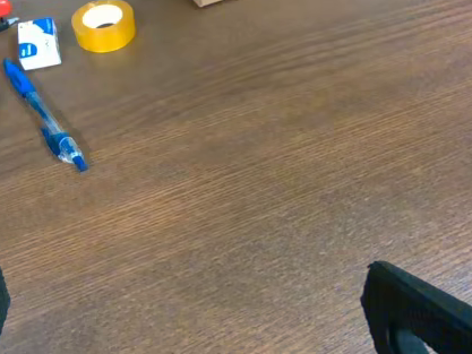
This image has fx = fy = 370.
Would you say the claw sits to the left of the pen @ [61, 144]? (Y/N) N.
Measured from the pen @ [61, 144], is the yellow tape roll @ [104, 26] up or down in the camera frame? Up.
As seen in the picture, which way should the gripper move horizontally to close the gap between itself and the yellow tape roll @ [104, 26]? Left.
